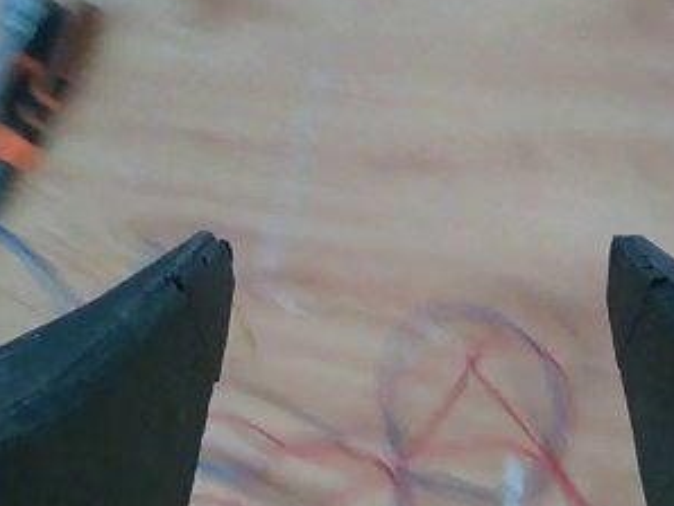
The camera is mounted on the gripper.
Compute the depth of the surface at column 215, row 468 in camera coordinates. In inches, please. Roughly 18.0 inches
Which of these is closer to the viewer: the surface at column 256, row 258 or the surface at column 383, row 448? The surface at column 383, row 448
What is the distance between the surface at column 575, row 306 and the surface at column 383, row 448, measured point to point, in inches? Roughly 4.3 inches
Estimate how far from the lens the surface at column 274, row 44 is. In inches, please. Roughly 22.1 inches
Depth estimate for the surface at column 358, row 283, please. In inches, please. Roughly 18.1 inches
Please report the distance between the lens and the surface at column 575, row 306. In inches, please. Roughly 15.7 inches
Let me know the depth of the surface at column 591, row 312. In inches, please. Roughly 15.5 inches
